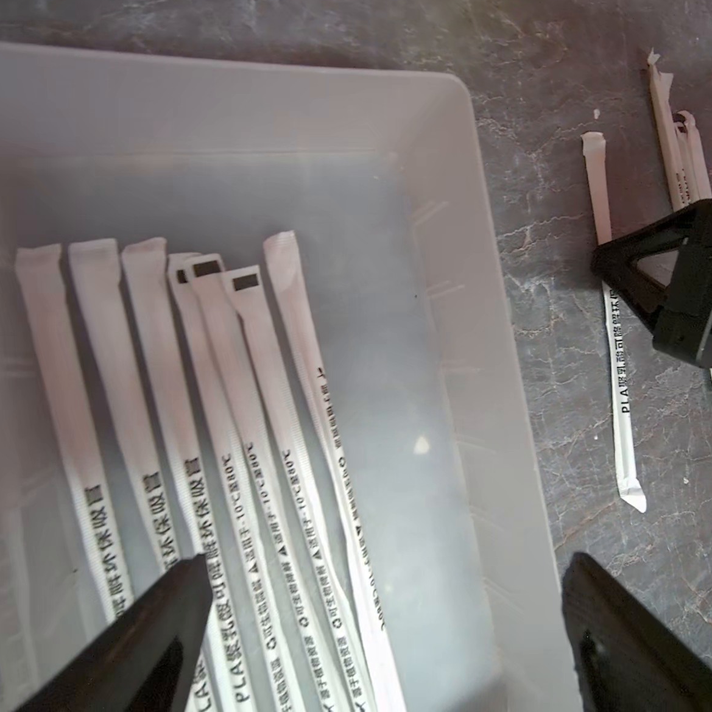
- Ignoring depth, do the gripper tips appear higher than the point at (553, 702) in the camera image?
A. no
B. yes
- B.
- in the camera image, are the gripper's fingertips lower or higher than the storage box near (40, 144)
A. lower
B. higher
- A.
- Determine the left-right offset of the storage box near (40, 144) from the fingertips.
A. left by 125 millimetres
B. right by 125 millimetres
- A.
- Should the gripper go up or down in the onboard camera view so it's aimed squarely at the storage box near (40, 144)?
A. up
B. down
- A.
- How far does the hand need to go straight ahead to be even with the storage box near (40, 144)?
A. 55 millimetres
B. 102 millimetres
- B.
